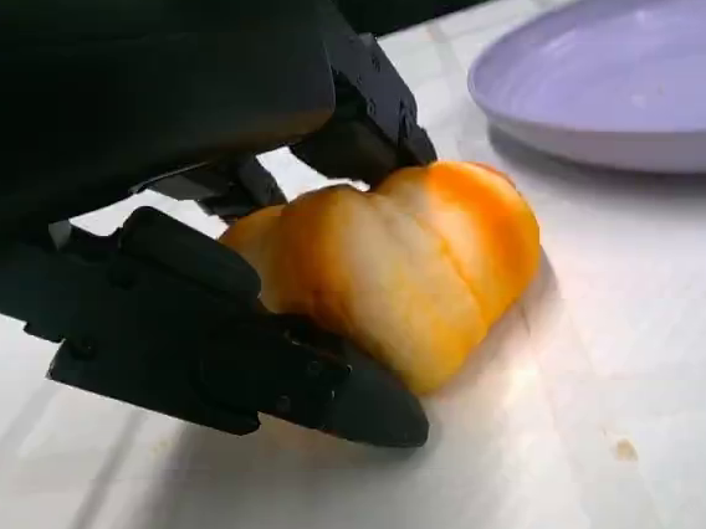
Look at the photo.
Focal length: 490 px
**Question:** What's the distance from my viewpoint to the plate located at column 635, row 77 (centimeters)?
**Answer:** 22.3 cm or so.

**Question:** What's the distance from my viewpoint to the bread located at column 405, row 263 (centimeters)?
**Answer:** 11.5 cm or so.

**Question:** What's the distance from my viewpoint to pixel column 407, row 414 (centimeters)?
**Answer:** 10.6 cm or so.

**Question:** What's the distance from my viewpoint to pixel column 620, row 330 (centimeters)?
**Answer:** 12.4 cm or so.

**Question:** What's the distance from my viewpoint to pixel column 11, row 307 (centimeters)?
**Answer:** 7.3 cm or so.

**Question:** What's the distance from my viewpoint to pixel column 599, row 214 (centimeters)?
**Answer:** 16.1 cm or so.

